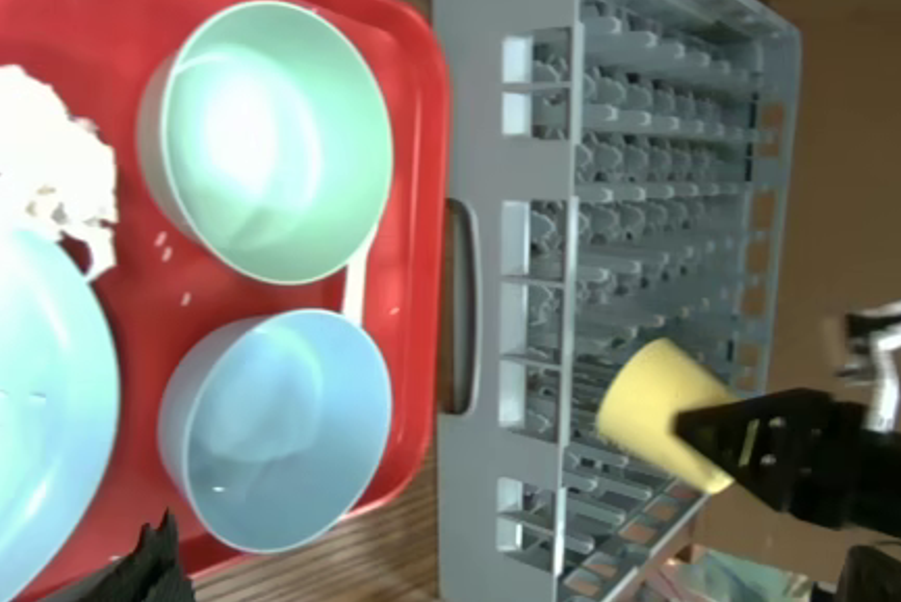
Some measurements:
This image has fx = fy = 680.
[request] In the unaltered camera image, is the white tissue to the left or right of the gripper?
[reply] Left
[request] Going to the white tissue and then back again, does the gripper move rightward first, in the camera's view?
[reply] No
